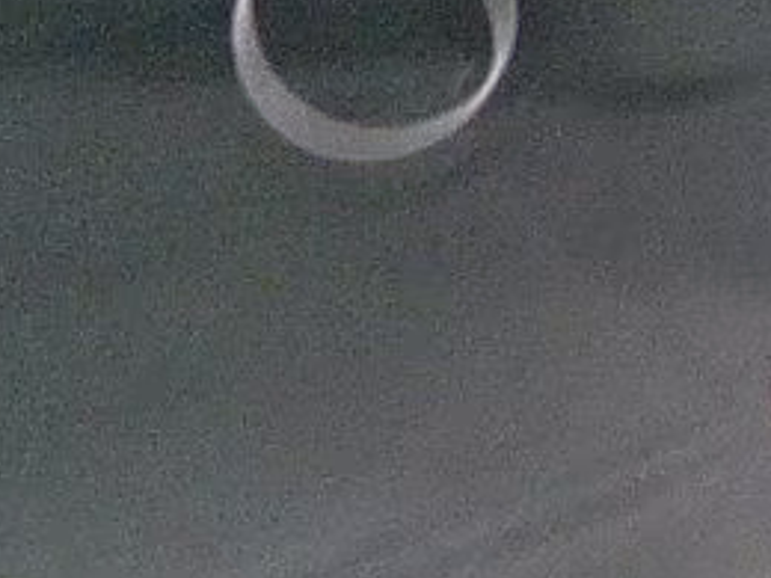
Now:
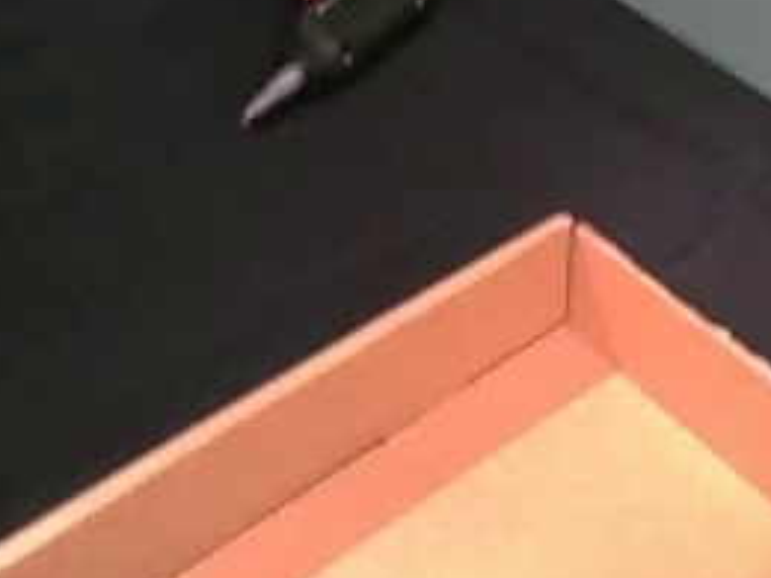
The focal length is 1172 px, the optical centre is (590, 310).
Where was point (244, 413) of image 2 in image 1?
out of view
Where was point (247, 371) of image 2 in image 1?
out of view
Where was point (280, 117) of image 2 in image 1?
out of view
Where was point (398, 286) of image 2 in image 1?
out of view
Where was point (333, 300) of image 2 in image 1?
out of view
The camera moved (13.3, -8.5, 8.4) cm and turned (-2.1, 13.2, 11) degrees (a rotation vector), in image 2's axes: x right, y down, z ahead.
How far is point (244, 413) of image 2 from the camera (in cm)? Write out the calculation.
Same point in image 1: out of view, so can't triangulate
Depth ≈ 26.5 cm
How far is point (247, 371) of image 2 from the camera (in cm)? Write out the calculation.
Same point in image 1: out of view, so can't triangulate
Depth ≈ 32.3 cm
